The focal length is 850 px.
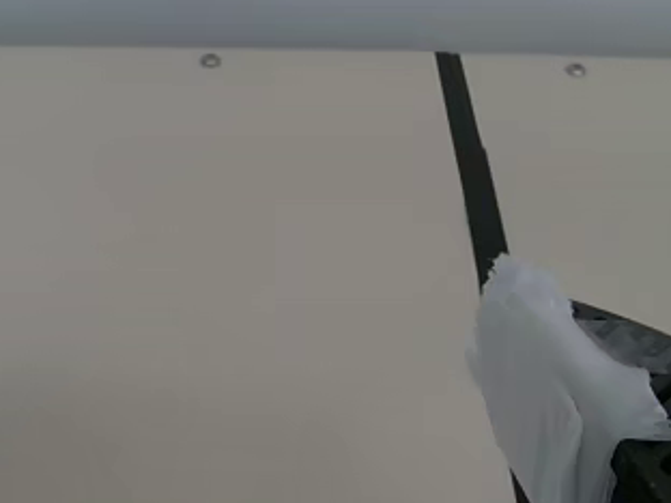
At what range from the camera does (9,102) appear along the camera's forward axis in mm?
558

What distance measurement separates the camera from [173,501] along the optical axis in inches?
14.04

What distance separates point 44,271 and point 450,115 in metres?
0.280

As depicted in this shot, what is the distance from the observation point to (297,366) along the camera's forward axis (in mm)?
414

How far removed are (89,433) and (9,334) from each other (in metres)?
0.078

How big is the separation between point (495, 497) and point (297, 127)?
0.280m

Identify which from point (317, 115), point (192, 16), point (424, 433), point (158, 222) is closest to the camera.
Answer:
point (424, 433)

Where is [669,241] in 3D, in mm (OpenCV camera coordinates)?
(189, -5, 494)

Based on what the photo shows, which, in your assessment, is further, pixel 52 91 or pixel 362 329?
pixel 52 91

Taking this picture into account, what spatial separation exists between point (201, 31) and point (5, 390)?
34.9cm

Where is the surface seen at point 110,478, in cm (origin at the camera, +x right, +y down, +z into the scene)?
(-10.0, 10.1, 36.2)

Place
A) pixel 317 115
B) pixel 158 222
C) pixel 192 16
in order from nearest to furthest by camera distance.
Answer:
pixel 158 222 < pixel 317 115 < pixel 192 16

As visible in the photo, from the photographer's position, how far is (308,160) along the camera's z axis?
0.530m

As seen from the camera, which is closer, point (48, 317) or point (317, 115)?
point (48, 317)

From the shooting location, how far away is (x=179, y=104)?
22.25 inches

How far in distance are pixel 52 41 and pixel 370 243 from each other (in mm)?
327

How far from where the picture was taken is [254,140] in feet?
1.776

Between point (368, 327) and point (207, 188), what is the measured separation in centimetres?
14.1

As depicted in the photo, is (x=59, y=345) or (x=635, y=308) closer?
(x=59, y=345)

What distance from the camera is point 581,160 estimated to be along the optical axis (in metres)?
0.543

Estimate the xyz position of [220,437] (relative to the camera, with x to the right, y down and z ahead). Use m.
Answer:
(-0.053, 0.086, 0.382)

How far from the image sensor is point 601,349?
96 millimetres

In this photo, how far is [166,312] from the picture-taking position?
0.435 meters
